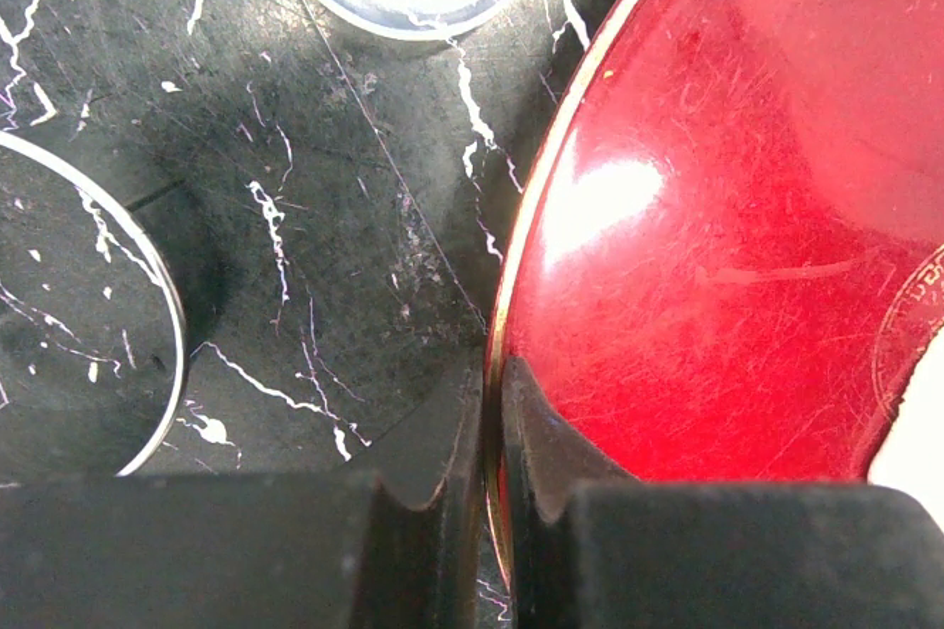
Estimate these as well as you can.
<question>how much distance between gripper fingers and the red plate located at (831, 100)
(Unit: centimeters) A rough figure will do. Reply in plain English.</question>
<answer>Distance from the fingertips to the red plate located at (831, 100): 10 cm.</answer>
